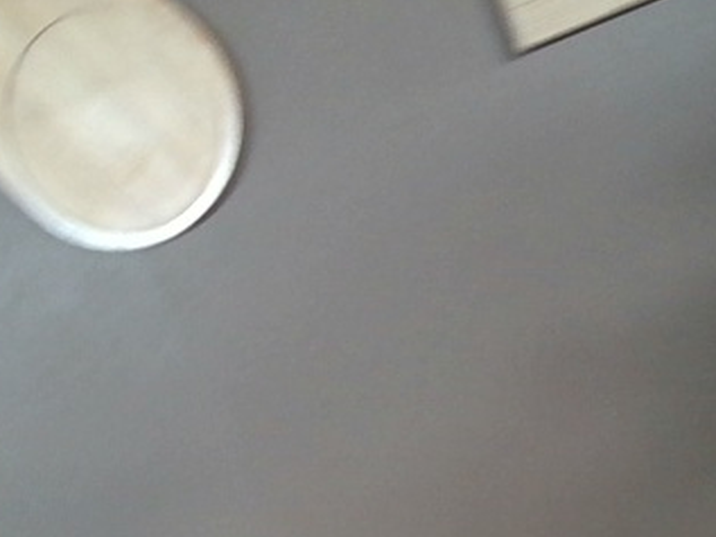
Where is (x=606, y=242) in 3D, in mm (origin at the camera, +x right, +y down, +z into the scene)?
(140, -14, 490)

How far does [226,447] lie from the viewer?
0.521m

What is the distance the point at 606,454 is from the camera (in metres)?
0.500

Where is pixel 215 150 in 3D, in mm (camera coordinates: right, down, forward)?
(-77, -63, 497)

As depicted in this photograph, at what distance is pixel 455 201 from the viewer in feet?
1.626

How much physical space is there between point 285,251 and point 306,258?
0.48 inches

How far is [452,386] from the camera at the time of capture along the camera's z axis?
50.5 centimetres

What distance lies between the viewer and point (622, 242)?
0.489 m

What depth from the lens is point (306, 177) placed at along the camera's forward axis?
502 millimetres

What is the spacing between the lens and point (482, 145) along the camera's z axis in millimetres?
492

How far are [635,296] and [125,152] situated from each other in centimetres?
29.5

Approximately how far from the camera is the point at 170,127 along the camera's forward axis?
1.631 feet

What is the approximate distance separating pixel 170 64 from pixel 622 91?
244mm

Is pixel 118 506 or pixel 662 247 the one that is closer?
pixel 662 247

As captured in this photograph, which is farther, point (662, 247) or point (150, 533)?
point (150, 533)

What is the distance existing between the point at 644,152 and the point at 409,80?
0.134m

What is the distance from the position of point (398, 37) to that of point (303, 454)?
9.53 inches

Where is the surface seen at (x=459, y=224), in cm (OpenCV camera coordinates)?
(5.7, -2.4, 49.6)

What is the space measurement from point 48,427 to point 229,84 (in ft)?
0.753

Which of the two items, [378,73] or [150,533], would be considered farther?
[150,533]

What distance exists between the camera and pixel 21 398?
52.9 centimetres
